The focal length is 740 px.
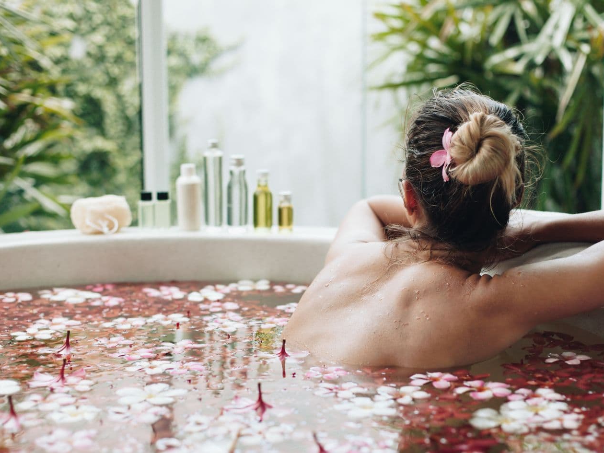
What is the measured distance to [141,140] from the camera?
116 inches

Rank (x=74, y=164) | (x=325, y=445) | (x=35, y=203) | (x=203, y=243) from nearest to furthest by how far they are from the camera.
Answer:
(x=325, y=445)
(x=203, y=243)
(x=35, y=203)
(x=74, y=164)

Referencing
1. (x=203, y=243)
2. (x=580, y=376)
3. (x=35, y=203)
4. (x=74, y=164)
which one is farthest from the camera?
(x=74, y=164)

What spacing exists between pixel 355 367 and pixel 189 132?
3863mm

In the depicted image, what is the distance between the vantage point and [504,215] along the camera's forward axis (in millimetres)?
1408

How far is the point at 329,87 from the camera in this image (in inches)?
195

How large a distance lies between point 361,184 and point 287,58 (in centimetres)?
103

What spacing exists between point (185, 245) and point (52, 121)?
237 cm

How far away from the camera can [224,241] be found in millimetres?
2350

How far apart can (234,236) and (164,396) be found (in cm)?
102

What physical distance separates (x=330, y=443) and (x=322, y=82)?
404 cm

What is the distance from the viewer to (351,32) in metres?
4.83

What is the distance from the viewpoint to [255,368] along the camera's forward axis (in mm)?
1506

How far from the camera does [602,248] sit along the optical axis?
134cm

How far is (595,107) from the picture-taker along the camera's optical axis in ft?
11.7

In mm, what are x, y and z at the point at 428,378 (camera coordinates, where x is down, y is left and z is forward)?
(288, -239, 1382)

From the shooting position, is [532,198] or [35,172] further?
[35,172]

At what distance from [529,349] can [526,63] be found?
261 cm

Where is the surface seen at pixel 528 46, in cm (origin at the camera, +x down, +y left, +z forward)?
(-93, -116, 375)

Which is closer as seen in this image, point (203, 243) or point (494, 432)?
point (494, 432)

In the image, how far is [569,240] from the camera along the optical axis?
5.11 ft

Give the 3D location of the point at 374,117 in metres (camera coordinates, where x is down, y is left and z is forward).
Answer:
(-0.68, -0.45, 4.58)
